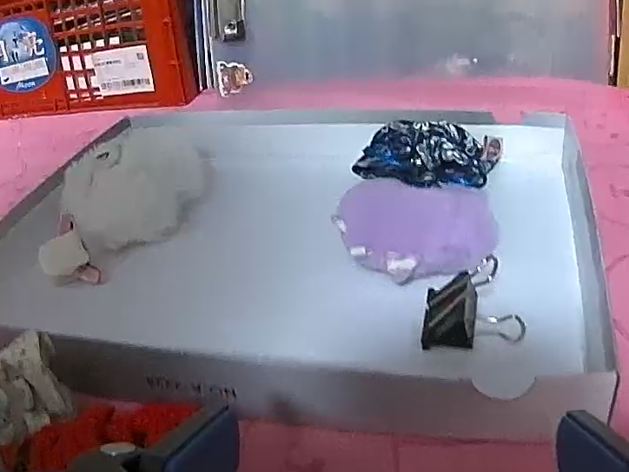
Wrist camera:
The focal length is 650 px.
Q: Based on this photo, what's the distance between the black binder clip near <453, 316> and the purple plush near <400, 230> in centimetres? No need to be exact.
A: The distance from the black binder clip near <453, 316> to the purple plush near <400, 230> is 5 centimeters.
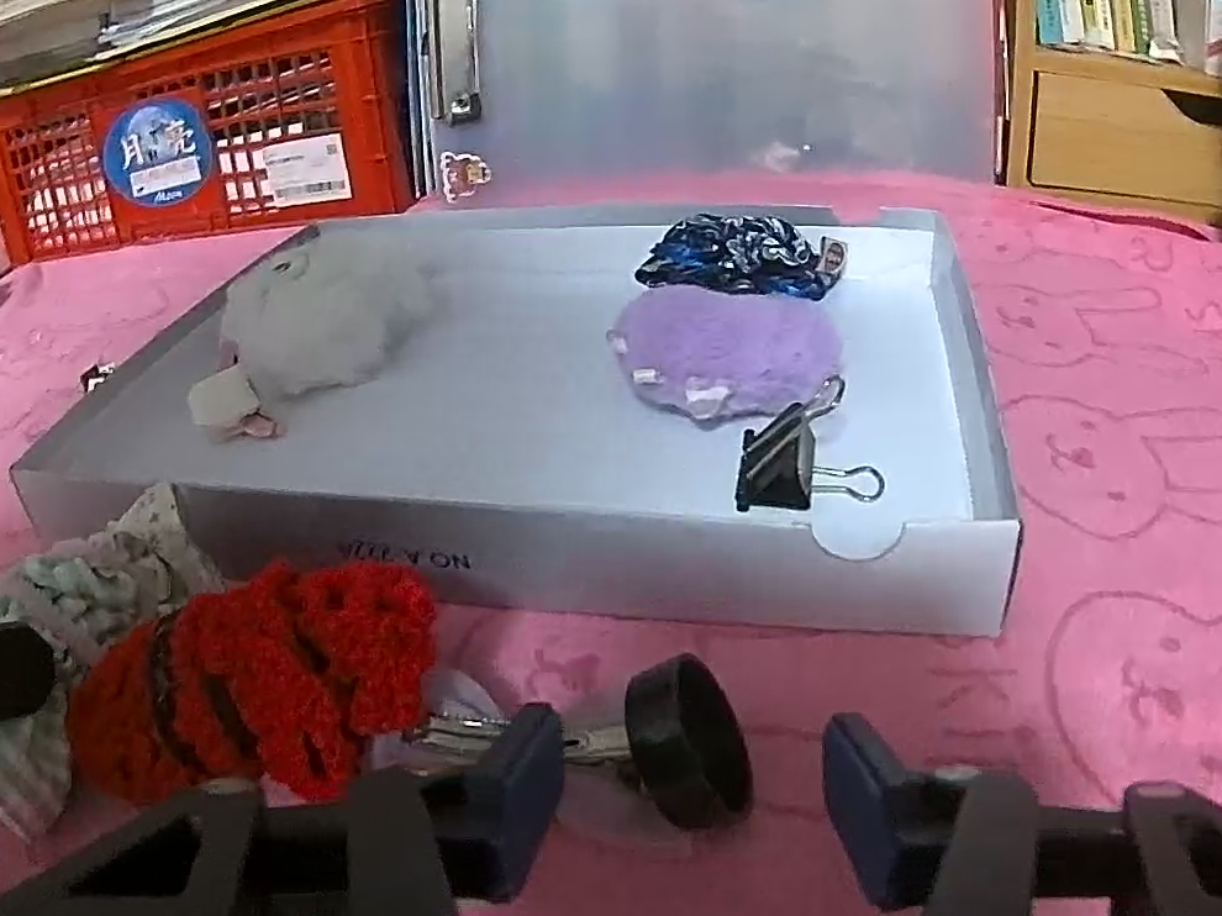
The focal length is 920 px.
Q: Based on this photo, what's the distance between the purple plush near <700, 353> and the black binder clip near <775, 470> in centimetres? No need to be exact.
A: The distance from the purple plush near <700, 353> to the black binder clip near <775, 470> is 5 centimeters.
